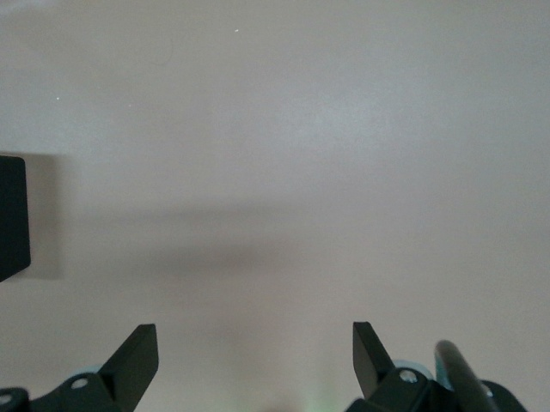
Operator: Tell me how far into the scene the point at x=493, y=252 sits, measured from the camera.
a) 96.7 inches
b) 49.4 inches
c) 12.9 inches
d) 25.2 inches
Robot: d)
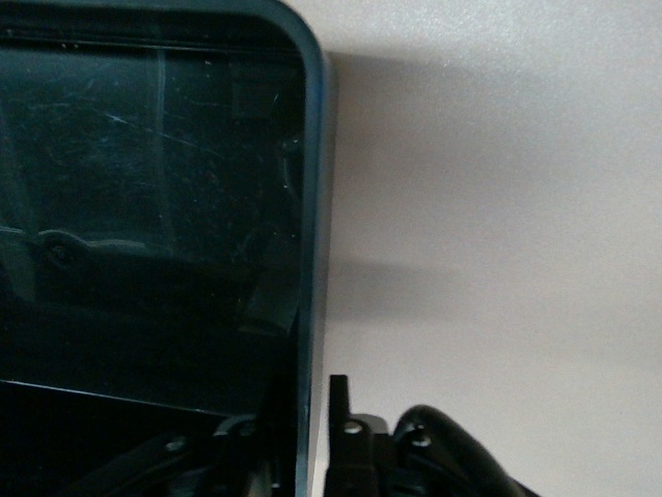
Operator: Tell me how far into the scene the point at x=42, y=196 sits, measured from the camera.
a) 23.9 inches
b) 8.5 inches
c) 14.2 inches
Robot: b)
